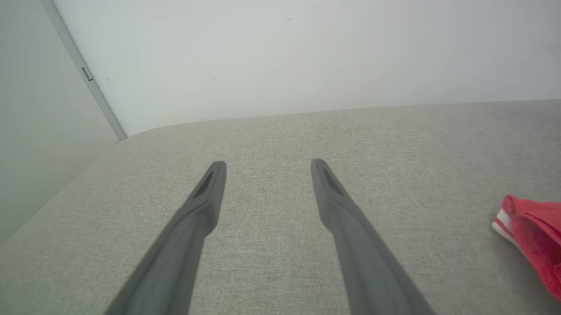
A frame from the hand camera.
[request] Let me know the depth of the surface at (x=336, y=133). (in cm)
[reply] 33.2
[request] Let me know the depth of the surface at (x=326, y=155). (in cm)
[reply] 28.3
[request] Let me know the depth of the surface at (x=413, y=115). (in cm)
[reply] 36.6
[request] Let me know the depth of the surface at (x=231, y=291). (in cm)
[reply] 16.2
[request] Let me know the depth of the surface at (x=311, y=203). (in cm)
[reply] 22.1
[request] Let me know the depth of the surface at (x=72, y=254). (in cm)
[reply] 20.6
